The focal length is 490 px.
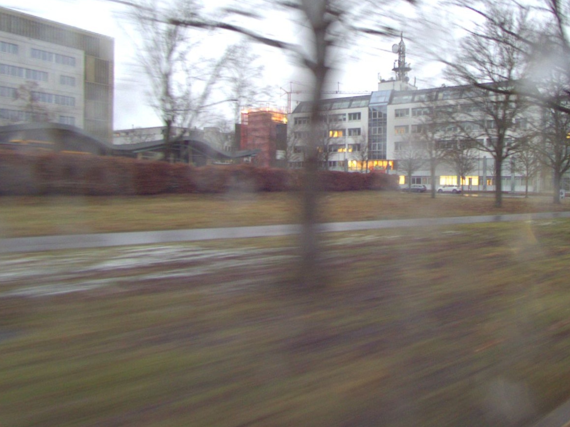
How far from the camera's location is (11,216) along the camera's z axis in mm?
16408

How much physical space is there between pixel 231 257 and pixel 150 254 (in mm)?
1480

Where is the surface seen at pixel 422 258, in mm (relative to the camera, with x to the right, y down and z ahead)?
(2482, 778, 8658)

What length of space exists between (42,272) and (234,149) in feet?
108

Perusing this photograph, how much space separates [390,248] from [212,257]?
3.69 meters

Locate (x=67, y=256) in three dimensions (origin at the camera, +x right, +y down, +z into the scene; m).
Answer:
(-3.70, 0.69, 8.75)

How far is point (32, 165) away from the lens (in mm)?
23888

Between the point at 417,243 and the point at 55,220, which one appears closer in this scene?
the point at 417,243

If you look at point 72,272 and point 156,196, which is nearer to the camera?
point 72,272

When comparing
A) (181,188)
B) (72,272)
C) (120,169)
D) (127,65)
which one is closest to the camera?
(72,272)

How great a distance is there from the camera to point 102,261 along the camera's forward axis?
8297 millimetres

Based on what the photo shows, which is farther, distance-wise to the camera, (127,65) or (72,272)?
(127,65)

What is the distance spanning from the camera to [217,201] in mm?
27804

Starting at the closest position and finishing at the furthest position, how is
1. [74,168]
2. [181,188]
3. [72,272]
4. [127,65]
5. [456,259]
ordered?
[72,272] → [456,259] → [127,65] → [74,168] → [181,188]

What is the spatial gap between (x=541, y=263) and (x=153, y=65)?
786cm

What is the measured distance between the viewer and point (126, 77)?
9402 mm

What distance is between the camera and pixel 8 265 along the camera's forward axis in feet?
26.2

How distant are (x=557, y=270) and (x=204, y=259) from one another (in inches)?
234

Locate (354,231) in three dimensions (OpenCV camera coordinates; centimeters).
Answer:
(186, 46, 1291)

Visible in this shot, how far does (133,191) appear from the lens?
2843 cm

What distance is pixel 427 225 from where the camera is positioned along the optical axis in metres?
15.2

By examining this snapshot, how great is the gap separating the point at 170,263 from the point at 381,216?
11.8 metres

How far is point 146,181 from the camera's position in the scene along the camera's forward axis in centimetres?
2881
